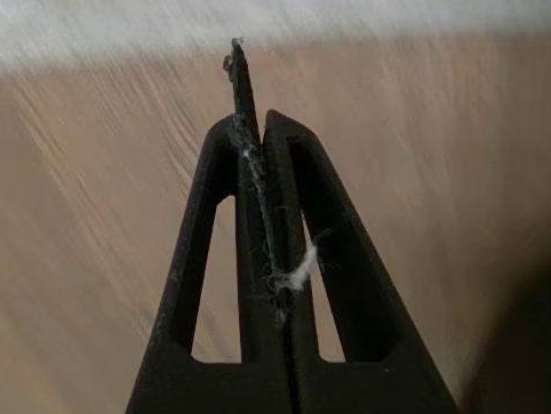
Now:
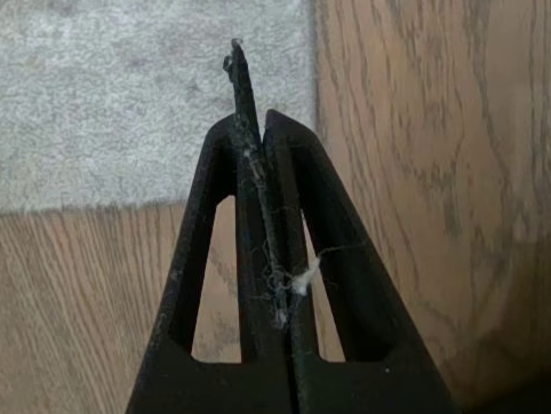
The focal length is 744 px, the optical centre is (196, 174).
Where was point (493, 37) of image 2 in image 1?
out of view
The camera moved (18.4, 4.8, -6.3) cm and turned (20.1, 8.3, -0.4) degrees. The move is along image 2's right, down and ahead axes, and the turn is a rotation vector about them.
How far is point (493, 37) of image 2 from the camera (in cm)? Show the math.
In image 1: out of view, so can't triangulate
Depth ≈ 45.5 cm
